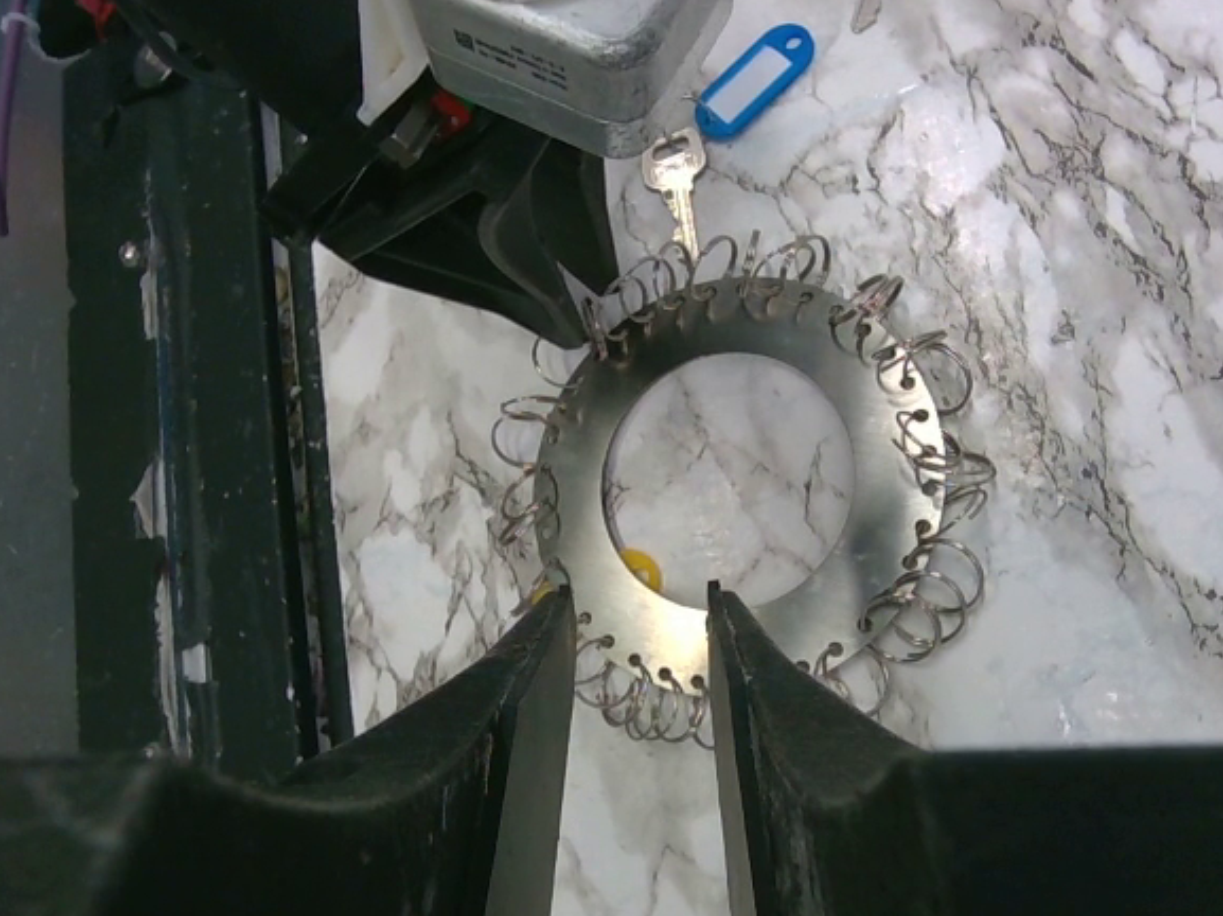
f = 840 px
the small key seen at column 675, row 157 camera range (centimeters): 30.0
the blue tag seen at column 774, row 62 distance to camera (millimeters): 289
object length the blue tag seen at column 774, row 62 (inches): 2.0
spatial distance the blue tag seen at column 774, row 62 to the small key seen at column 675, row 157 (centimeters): 4.7
